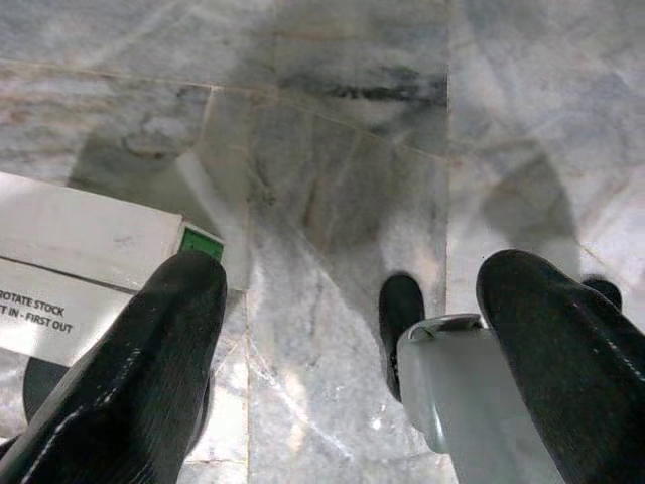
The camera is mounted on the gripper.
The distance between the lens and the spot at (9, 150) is 69.1 centimeters.
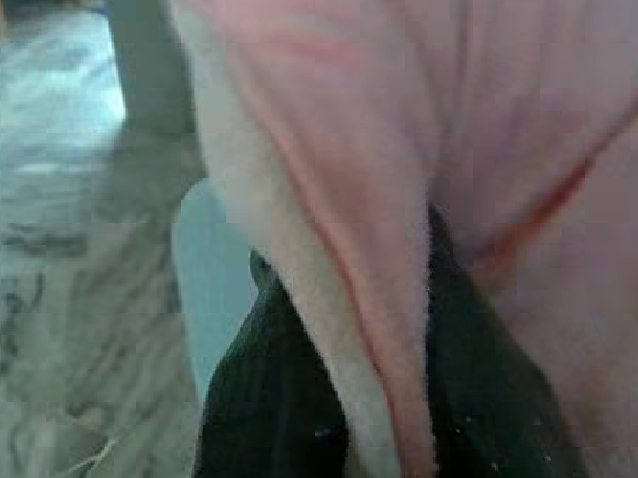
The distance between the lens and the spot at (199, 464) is 5.5 centimeters.
